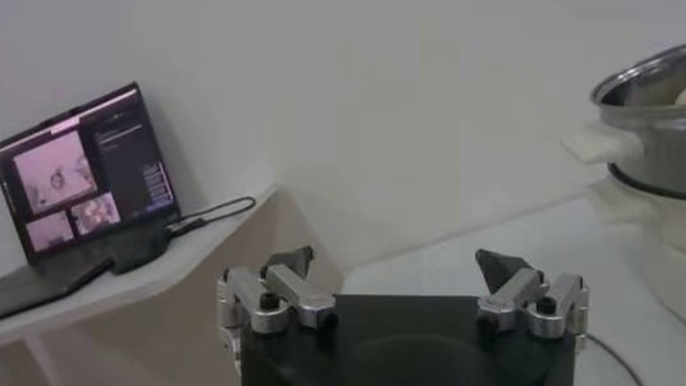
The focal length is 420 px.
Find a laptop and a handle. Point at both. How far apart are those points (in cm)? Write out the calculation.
Laptop: pixel (84, 180), depth ≈ 81.3 cm
Handle: pixel (601, 145), depth ≈ 35.6 cm
Offset across the image ≈ 76.8 cm
Depth offset = 81.3 - 35.6 = 45.7 cm
Distance = √(offset across the image² + depth offset²) = √(76.8² + 45.7²) = 89.4 cm
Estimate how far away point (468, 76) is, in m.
0.693
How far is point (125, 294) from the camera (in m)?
0.461
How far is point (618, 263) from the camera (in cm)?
50.7
